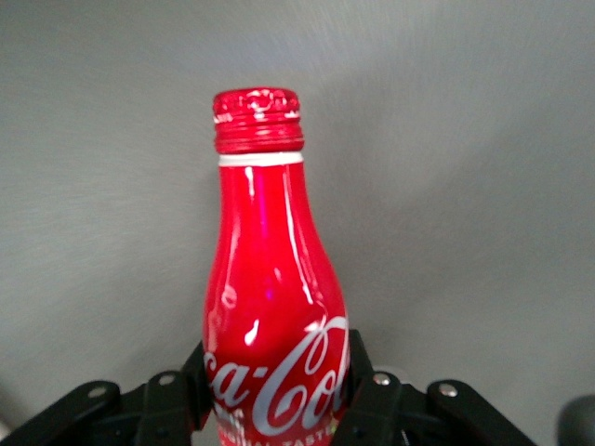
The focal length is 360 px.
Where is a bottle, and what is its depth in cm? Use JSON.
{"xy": [275, 334], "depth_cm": 9.8}
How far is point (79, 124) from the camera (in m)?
0.171
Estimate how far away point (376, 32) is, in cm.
17.6
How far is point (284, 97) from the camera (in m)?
0.101
